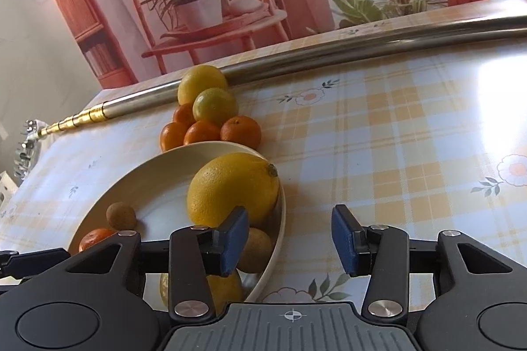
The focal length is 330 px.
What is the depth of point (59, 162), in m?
0.437
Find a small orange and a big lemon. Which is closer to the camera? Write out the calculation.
Small orange: at (241, 130), depth ≈ 28.6 cm
Big lemon: at (232, 180), depth ≈ 19.0 cm
Compare the depths: 19.0 < 28.6
Answer: big lemon
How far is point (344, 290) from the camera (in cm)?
16.9
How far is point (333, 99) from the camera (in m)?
0.327
